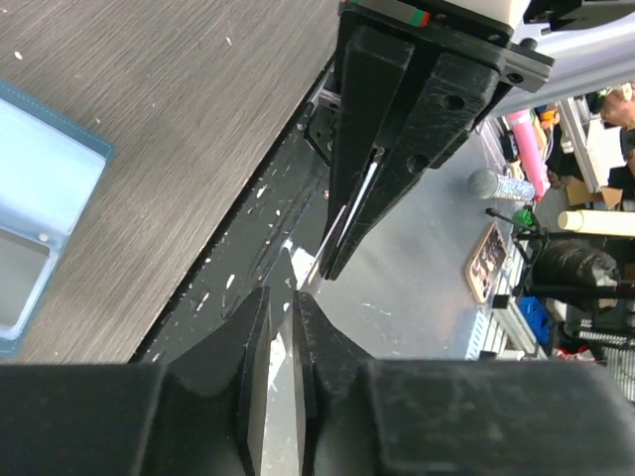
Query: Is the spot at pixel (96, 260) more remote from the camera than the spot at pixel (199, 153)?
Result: No
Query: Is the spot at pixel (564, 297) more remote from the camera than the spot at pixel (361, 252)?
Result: Yes
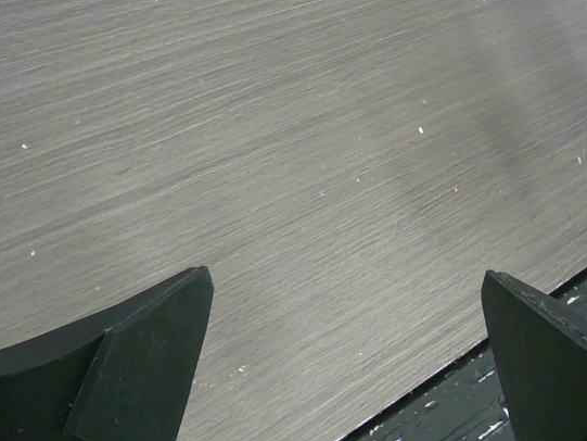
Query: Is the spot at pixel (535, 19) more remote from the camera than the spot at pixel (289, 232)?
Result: Yes
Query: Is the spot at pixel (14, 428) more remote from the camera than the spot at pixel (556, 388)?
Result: No
